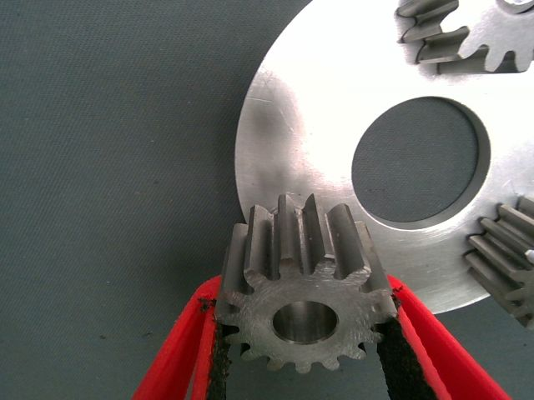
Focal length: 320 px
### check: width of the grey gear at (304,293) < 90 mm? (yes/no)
yes

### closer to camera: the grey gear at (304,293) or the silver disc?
the grey gear

